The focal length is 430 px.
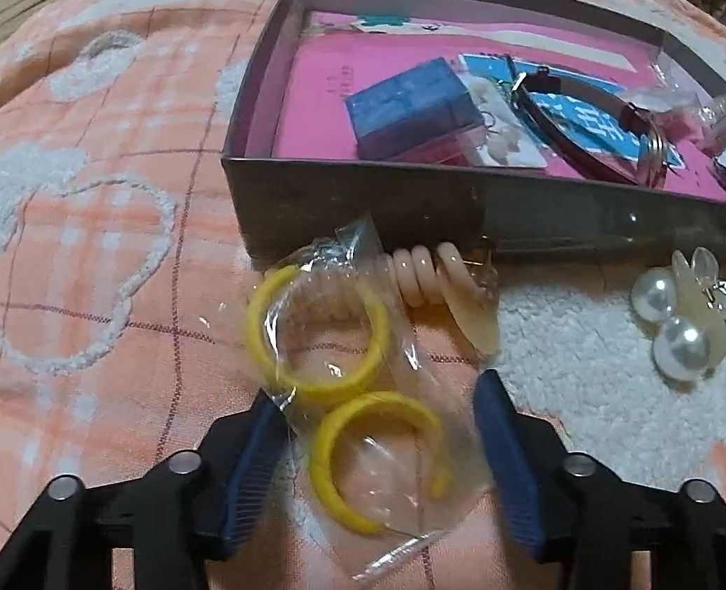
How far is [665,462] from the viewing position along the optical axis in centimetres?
10.6

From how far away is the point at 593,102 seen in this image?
16.8 centimetres

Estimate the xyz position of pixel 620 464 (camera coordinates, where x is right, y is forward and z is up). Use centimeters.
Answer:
(7.7, 10.7, -5.2)

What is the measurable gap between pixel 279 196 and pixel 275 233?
0.015m

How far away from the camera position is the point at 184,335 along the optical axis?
121mm

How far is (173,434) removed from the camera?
0.106 meters

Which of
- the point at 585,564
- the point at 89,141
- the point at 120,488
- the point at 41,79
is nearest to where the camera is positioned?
the point at 585,564

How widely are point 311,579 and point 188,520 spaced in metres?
0.045

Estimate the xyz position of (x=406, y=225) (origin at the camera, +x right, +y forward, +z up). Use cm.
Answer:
(1.2, 12.0, 2.0)

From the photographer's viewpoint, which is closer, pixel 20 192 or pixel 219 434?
pixel 219 434

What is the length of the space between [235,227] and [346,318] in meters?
0.053

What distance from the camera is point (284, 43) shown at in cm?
18.5

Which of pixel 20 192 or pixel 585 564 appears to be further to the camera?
pixel 20 192

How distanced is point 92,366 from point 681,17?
82.5 cm

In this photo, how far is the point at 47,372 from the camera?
0.111 metres

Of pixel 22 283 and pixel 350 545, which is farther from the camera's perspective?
pixel 22 283

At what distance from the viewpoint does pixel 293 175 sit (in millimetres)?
105

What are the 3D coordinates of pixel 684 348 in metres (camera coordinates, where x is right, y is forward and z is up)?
(0.108, 0.115, -0.019)

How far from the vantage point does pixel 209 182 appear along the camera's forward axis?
0.506 feet

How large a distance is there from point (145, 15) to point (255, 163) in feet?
0.800

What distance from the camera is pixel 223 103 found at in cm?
18.7

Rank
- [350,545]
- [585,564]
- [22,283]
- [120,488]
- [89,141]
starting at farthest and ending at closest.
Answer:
[89,141] > [22,283] > [350,545] > [120,488] > [585,564]

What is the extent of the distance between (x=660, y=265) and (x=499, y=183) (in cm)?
9.1
